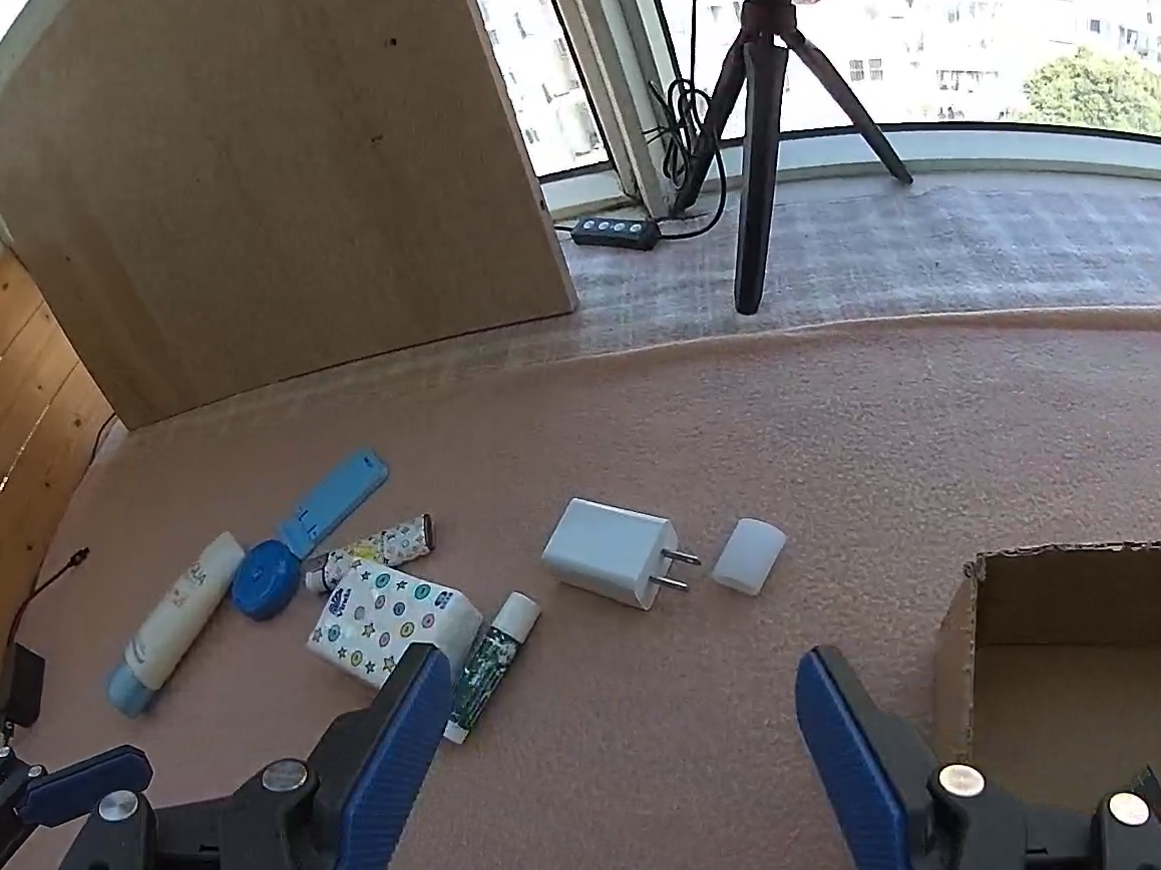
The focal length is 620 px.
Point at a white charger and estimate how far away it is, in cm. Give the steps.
Location: (609, 550)
Edge pixels: (554, 529), (668, 569)
Apparent size = √((668 - 554)² + (569 - 529)²) = 121 px
True size ≈ 5.2 cm
Depth = focal length × true size / apparent size = 620 × 5.2 / 121 = 26.6 cm
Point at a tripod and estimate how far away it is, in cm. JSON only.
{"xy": [754, 66], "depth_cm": 27.9}
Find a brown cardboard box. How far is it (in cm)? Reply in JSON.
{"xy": [1066, 622], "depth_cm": 17.9}
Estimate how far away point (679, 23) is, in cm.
34.9
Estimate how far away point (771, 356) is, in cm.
32.1
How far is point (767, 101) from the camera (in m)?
0.286
